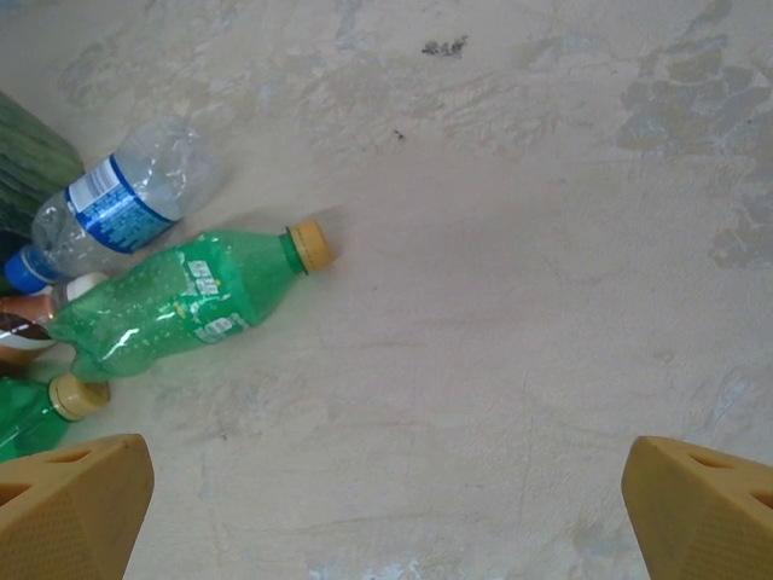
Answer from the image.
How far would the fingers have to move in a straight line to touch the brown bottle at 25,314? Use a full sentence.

The straight-line distance between the gripper tips and the brown bottle at 25,314 is 315 millimeters.

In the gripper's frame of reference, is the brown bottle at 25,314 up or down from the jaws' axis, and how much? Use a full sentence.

The up/down offset of the brown bottle at 25,314 from the tool axis, in gripper coordinates, is 81 millimeters down.

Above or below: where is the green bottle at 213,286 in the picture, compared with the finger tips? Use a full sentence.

In the picture, the green bottle at 213,286 is above the finger tips.

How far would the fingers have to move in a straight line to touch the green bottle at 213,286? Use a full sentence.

The straight-line distance between the gripper tips and the green bottle at 213,286 is 192 millimeters.

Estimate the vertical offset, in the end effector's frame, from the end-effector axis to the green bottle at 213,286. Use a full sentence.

For the arm to point straight at the green bottle at 213,286, its up/down shift in the tool frame is 44 millimeters down.

